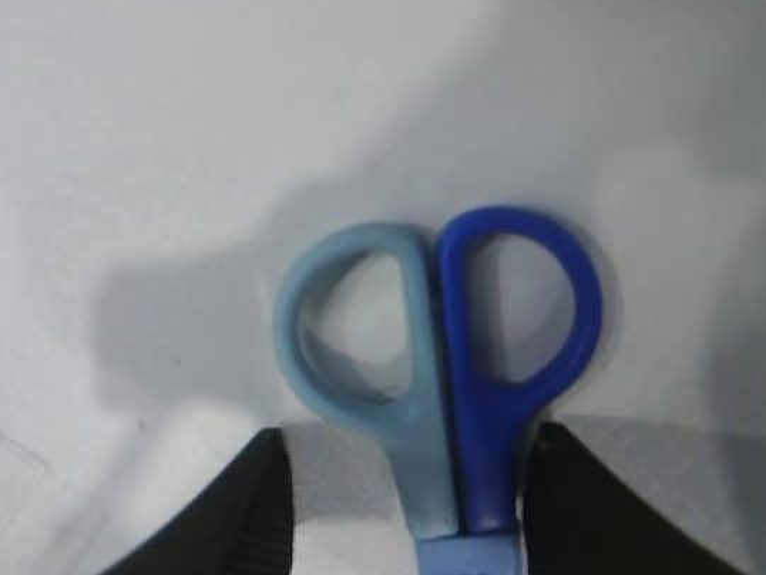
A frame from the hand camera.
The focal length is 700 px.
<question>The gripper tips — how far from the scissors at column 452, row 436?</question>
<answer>About 0.009 metres straight-line.</answer>
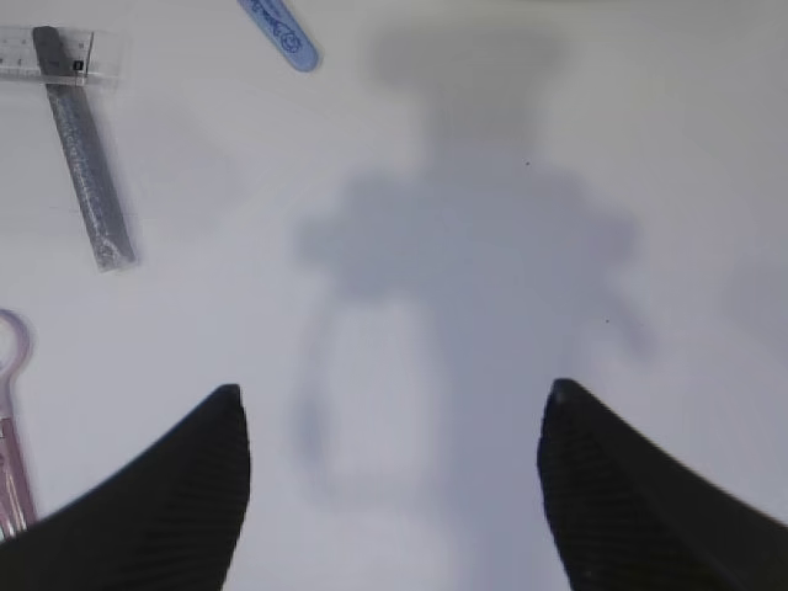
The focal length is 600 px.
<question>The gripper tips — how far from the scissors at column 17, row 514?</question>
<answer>About 0.271 metres straight-line.</answer>
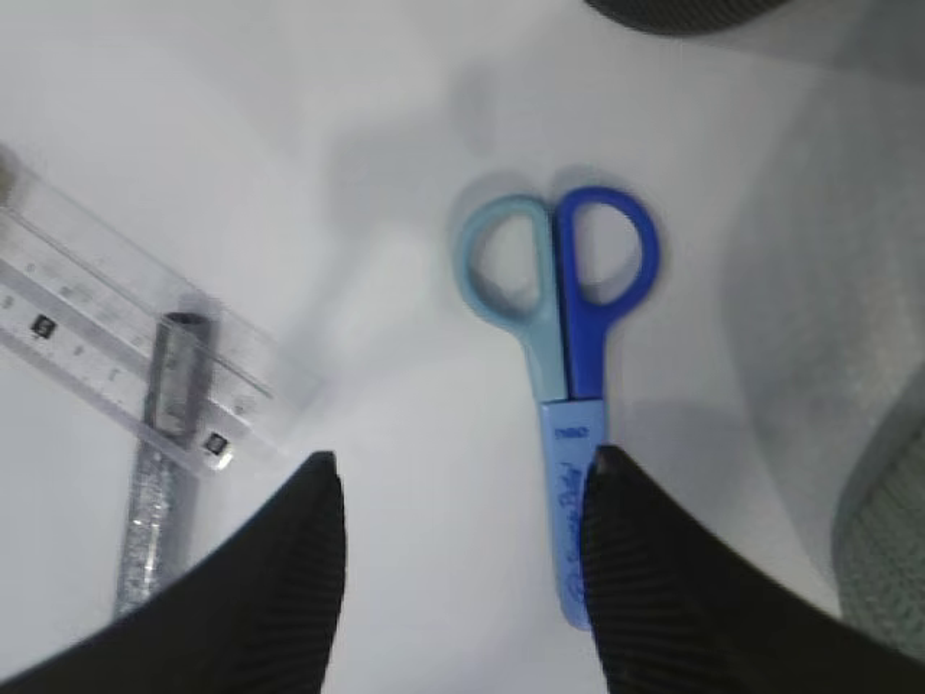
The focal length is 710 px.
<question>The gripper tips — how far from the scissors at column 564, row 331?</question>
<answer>About 0.075 metres straight-line.</answer>
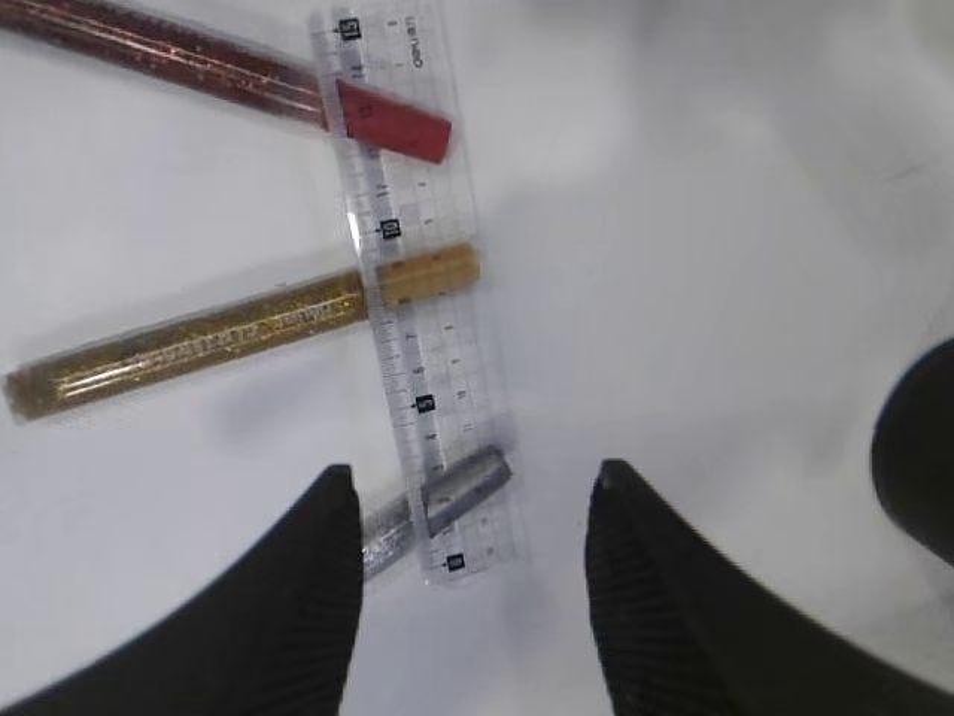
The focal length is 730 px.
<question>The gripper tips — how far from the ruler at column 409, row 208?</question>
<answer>About 0.111 metres straight-line.</answer>
